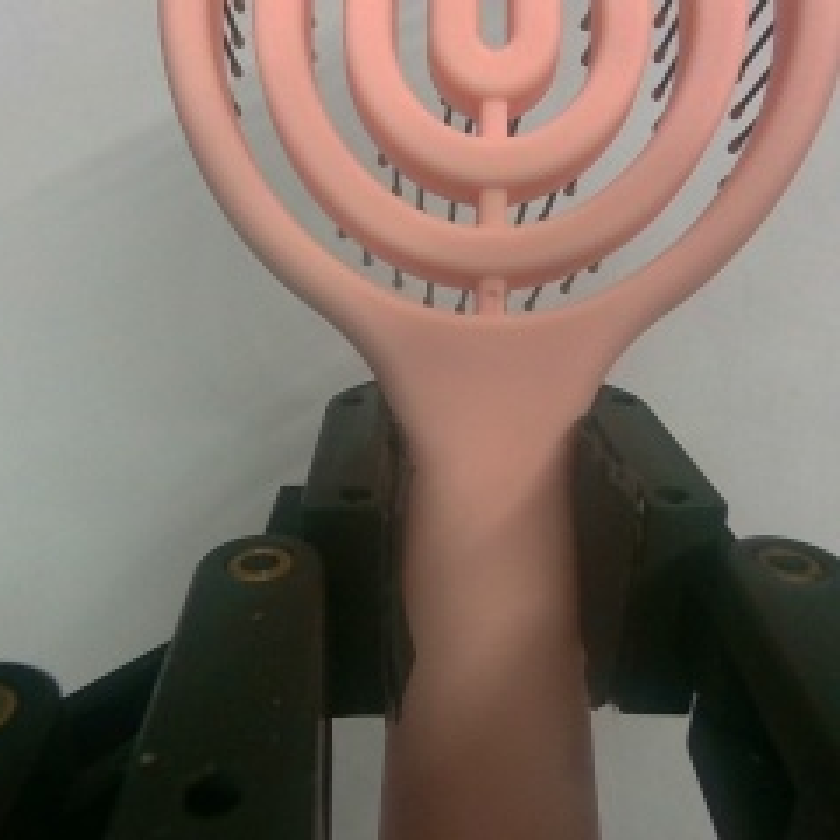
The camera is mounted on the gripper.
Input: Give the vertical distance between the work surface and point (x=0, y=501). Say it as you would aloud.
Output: Zero centimetres.
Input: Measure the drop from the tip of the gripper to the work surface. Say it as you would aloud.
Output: Six centimetres.
